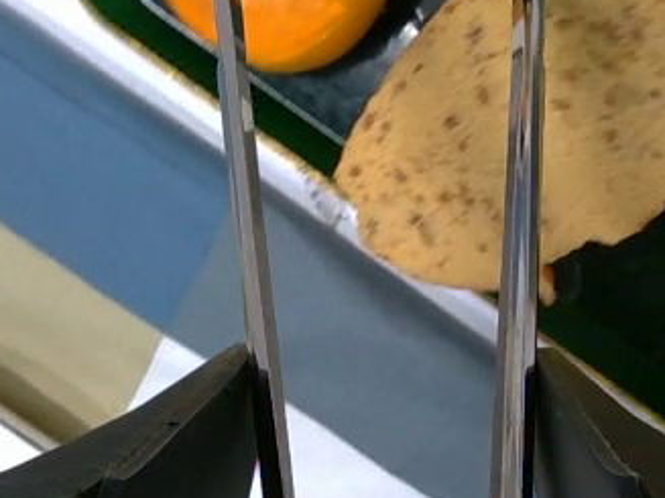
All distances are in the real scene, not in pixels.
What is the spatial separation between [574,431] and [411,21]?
187 mm

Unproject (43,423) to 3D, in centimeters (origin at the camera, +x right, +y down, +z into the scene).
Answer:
(-11.7, 7.2, 34.0)

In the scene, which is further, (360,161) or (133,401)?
(133,401)

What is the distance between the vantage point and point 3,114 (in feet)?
1.01

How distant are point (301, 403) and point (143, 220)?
8.9 centimetres

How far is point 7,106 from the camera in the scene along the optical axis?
30.5cm

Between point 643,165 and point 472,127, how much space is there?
0.158 ft

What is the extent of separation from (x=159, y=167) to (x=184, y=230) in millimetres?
24

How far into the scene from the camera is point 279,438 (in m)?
0.14

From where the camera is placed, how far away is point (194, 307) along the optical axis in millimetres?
303

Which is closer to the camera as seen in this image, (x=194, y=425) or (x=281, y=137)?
(x=194, y=425)

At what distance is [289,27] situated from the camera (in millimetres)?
243

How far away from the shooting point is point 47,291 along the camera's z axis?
1.054 feet

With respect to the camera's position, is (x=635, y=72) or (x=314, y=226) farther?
(x=314, y=226)

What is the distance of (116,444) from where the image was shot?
98mm

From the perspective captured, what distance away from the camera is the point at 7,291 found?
12.90 inches

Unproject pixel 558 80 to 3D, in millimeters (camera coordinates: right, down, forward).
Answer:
(60, -45, 209)

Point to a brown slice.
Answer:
(550, 125)
